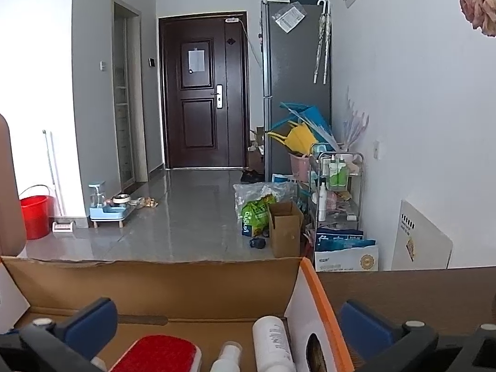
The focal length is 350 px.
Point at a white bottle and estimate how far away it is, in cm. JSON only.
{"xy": [276, 368], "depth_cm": 24.3}
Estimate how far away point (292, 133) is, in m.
2.489
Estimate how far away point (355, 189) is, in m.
1.809
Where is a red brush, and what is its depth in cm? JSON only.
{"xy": [160, 365], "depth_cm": 21.3}
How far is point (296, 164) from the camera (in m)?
2.505
